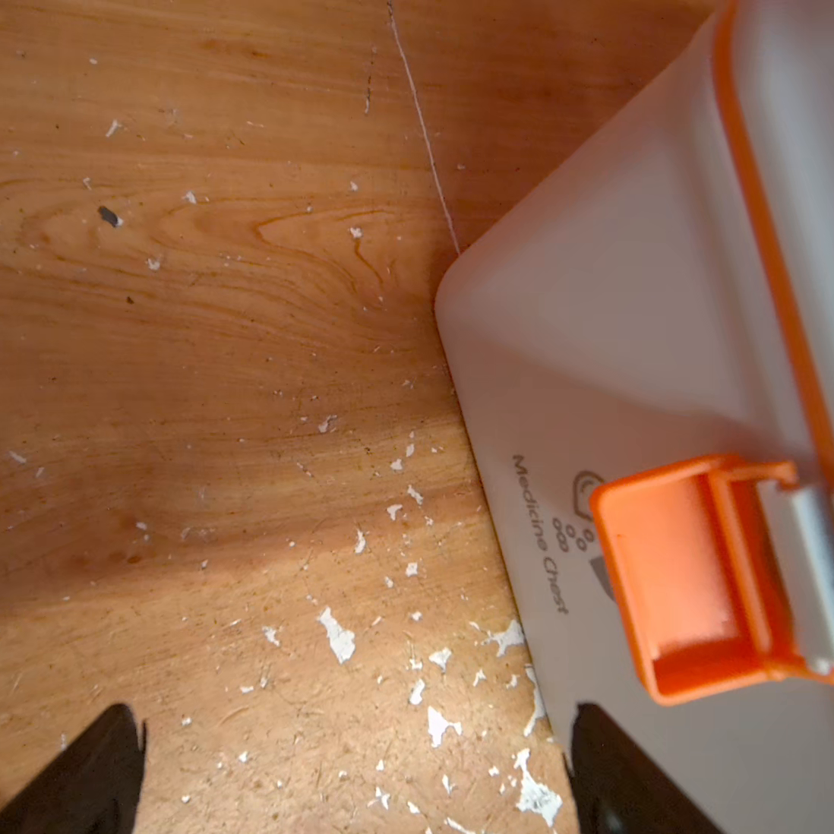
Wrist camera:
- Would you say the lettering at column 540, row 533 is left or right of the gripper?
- Right, no doubt.
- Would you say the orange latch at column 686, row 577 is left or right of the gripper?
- Right, no doubt.
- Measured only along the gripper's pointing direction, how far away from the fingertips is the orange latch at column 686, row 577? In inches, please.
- Around 1.0 inches to go.
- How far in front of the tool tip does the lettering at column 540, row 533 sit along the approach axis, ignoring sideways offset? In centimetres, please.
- Still 9.0 centimetres.
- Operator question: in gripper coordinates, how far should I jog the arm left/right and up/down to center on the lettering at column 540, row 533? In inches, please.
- Move 2.6 inches to the right and 1.0 inches down.
